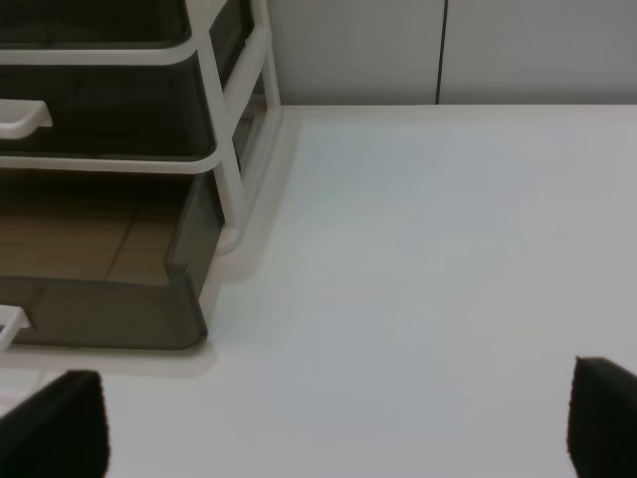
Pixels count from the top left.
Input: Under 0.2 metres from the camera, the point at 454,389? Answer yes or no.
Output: No
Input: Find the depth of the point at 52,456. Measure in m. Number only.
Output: 0.099
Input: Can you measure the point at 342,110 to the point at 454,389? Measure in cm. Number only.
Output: 37.8
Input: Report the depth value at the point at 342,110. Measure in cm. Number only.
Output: 69.2
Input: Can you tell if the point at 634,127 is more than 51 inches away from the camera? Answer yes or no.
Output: No
